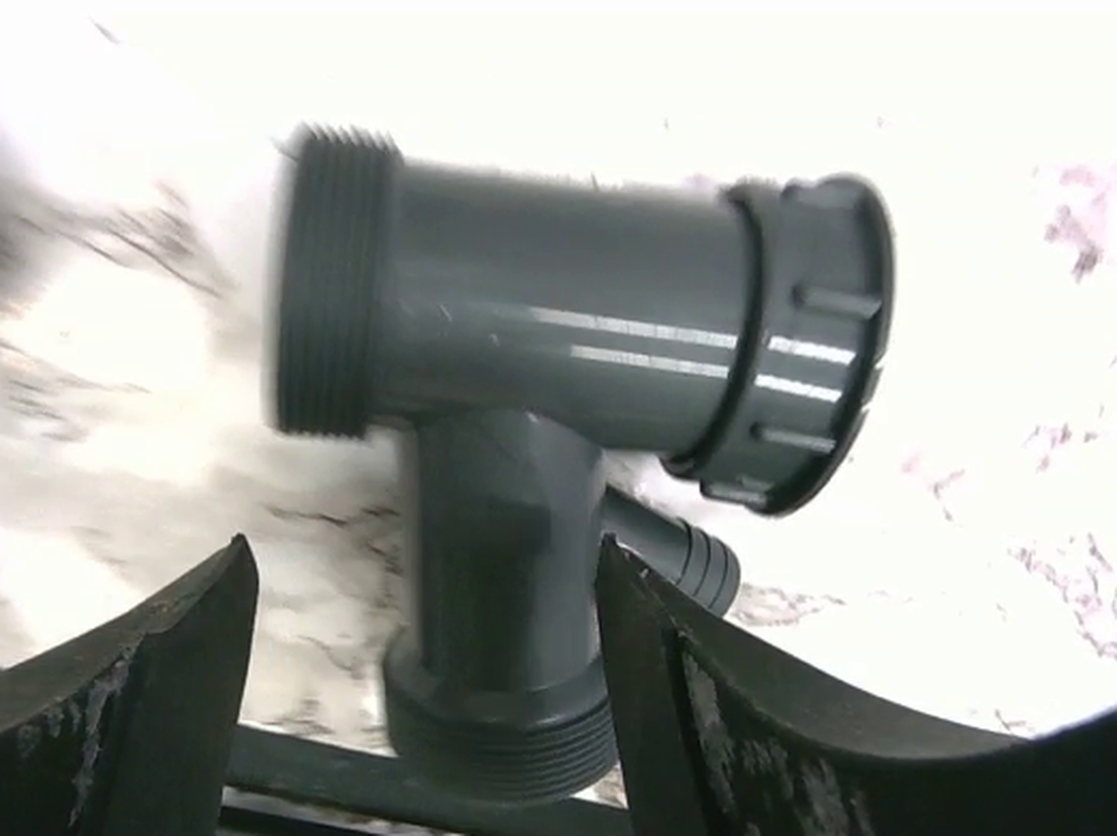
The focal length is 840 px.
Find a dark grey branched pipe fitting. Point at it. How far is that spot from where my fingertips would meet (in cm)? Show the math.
Where the fingertips would meet: at (425, 573), depth ≈ 14.9 cm
Dark grey branched pipe fitting: at (523, 323), depth ≈ 14.2 cm
Ahead = object depth - fingertip depth = 14.2 - 14.9 = -0.7 cm
Right of the fingertips ≈ 1.7 cm
Down from the fingertips ≈ -4.3 cm
Total distance = √(ahead² + right² + down²) = √((-0.7)² + 1.7² + (-4.3)²) = 4.7 cm
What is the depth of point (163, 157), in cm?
17.3
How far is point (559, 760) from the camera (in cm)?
16.8
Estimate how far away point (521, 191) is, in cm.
14.7
